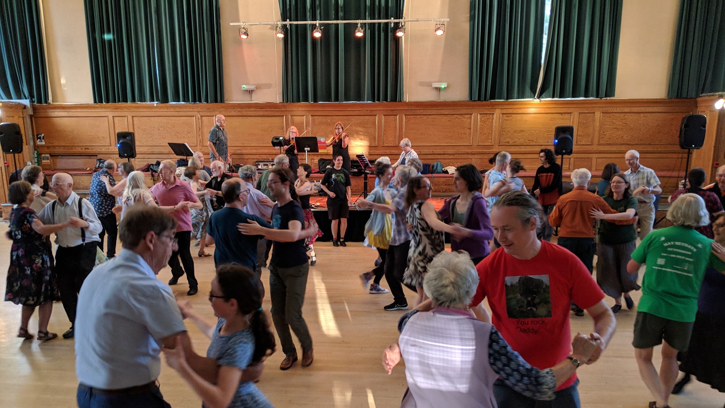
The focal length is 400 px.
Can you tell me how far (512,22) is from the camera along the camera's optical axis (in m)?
9.49

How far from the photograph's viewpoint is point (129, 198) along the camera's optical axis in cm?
390

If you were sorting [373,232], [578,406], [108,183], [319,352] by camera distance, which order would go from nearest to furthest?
1. [578,406]
2. [319,352]
3. [373,232]
4. [108,183]

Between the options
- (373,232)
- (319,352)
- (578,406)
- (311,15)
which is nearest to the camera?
(578,406)

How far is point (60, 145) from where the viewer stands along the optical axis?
405 inches

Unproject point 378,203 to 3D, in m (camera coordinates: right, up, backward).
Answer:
(0.16, 0.01, -4.09)

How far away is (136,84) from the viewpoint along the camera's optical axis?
1020 cm

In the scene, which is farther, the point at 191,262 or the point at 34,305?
the point at 191,262

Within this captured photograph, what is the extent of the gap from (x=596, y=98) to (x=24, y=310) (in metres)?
11.0

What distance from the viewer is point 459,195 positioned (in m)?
2.93

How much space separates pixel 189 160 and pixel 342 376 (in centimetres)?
382

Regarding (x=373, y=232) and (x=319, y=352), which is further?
(x=373, y=232)

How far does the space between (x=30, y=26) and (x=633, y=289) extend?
1359cm

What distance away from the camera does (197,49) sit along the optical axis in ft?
33.0

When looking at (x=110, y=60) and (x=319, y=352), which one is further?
(x=110, y=60)

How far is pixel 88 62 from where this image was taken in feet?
33.9

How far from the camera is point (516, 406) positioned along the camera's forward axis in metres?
1.48

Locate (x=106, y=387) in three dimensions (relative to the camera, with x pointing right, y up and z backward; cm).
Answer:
(-80, -58, -125)

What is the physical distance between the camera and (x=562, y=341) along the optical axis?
151cm

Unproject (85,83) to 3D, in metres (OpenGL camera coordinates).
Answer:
(-7.22, 3.15, -10.38)

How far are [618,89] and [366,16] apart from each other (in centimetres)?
630

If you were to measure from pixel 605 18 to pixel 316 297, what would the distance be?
31.1 feet

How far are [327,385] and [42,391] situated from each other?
195cm
